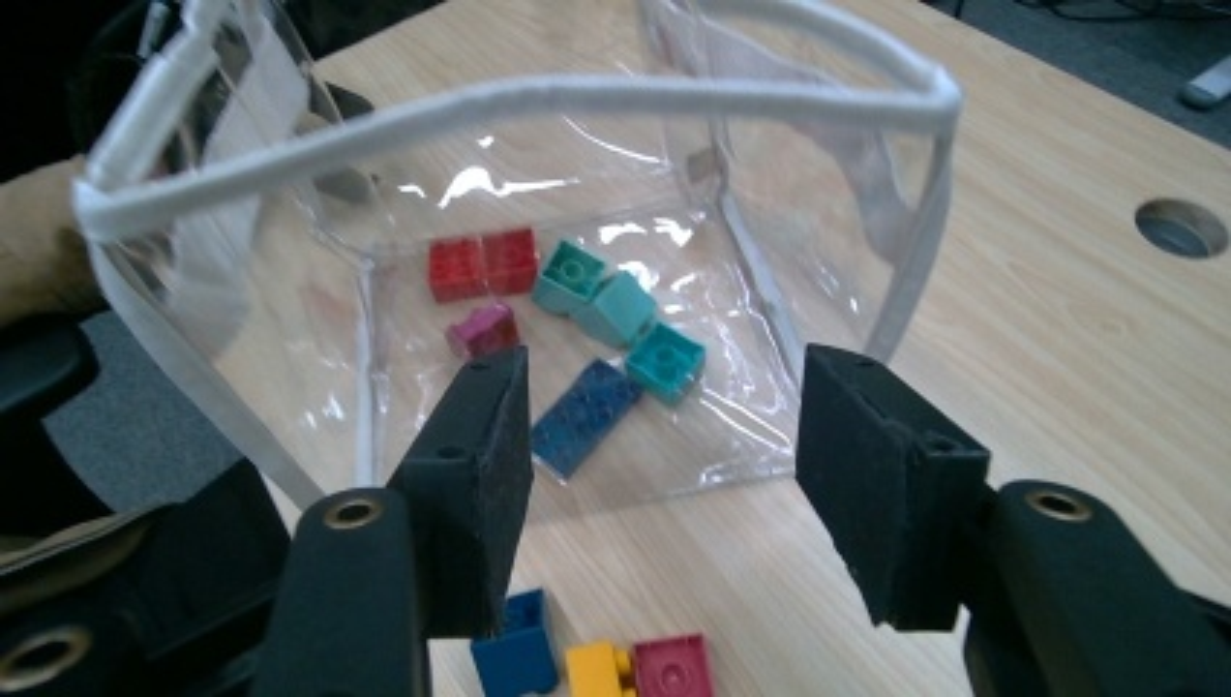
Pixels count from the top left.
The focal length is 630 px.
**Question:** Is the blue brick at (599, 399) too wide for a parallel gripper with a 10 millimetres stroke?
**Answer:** Yes

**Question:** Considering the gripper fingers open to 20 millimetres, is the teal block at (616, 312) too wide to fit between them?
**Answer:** Yes

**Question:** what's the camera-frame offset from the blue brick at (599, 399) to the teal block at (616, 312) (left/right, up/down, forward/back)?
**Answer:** Right: 9 millimetres, up: 47 millimetres, forward: 13 millimetres

